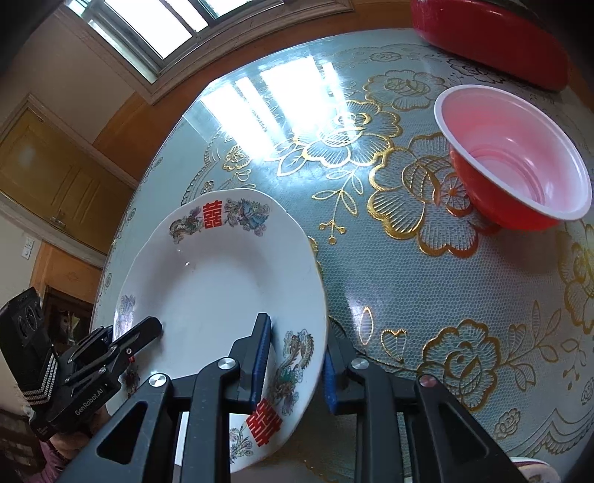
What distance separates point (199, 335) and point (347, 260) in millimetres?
124

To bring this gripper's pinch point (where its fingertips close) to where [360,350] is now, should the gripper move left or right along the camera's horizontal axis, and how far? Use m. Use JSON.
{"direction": "right", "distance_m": 0.038}

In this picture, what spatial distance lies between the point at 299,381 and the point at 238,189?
5.02 inches

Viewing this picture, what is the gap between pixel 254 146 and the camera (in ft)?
0.79

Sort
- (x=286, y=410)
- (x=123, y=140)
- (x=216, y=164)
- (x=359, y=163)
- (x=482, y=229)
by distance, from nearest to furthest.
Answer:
1. (x=286, y=410)
2. (x=482, y=229)
3. (x=359, y=163)
4. (x=216, y=164)
5. (x=123, y=140)

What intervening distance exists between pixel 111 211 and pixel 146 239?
230.8 cm

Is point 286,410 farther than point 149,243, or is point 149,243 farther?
point 149,243

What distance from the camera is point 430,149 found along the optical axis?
0.15 m

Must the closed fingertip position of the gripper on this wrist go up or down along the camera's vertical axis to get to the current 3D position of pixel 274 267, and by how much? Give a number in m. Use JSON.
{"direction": "up", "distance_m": 0.032}

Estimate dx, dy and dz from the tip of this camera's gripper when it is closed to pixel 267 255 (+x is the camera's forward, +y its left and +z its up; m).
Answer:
(0.010, 0.016, 0.039)

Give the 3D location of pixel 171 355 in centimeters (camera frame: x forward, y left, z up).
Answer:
(16.3, 10.3, -8.2)

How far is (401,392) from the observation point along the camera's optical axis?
6.5 cm

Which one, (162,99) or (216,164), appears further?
(162,99)

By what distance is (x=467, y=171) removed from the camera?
0.09m

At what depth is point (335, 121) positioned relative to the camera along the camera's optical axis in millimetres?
203

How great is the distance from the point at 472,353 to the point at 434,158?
144 mm

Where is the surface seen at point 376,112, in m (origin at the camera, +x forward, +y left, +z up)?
(0.186, -0.086, 0.149)

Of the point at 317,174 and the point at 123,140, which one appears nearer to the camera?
the point at 317,174

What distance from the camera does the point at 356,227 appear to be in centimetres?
15.0

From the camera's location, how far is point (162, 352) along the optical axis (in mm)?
165

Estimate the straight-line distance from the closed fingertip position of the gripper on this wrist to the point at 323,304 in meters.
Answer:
0.04

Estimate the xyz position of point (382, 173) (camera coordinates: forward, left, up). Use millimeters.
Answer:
(157, -70, 66)

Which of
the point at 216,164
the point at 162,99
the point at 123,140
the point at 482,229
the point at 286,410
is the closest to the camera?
the point at 286,410

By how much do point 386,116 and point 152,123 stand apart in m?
1.84

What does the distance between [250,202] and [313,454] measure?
17.0 cm

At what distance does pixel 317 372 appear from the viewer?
0.09 meters

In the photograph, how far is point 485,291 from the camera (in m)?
0.10
